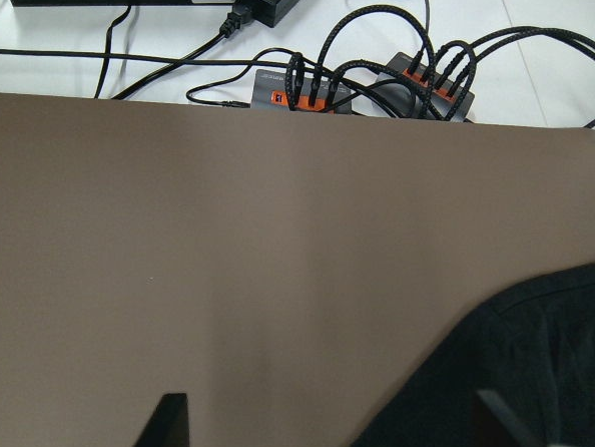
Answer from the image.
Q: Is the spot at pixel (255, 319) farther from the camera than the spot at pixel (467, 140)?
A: Nope
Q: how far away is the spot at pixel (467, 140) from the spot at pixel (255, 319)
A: I'd say 0.211 m.
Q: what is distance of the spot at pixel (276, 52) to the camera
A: The camera is 0.431 m from the spot at pixel (276, 52).
